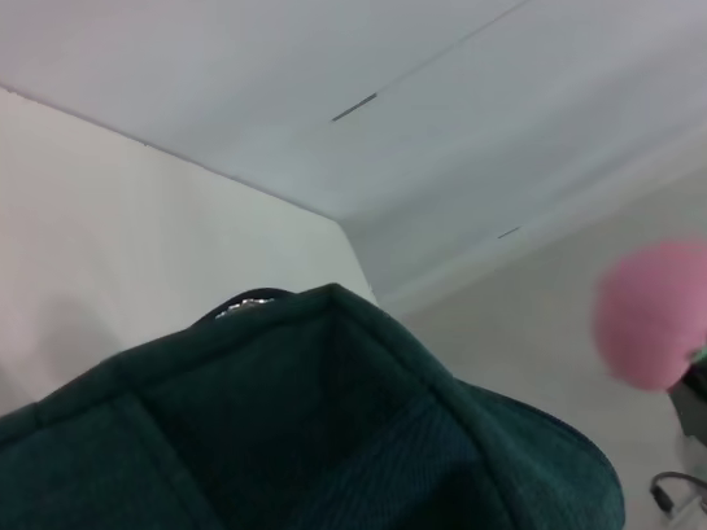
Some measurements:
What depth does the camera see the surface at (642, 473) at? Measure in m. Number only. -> 1.532
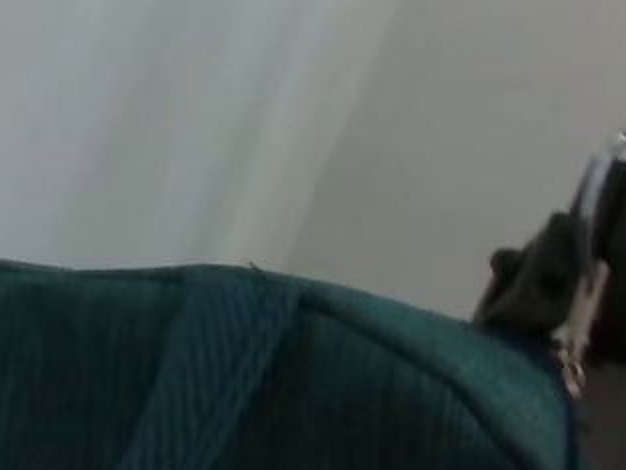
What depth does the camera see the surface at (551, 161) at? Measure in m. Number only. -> 1.556
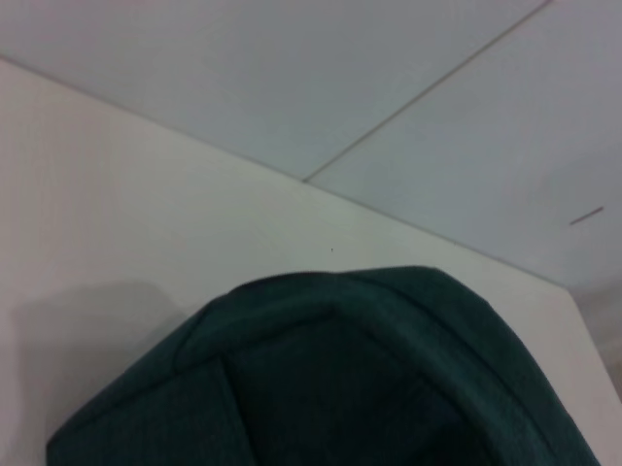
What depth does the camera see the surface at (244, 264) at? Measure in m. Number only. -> 0.435
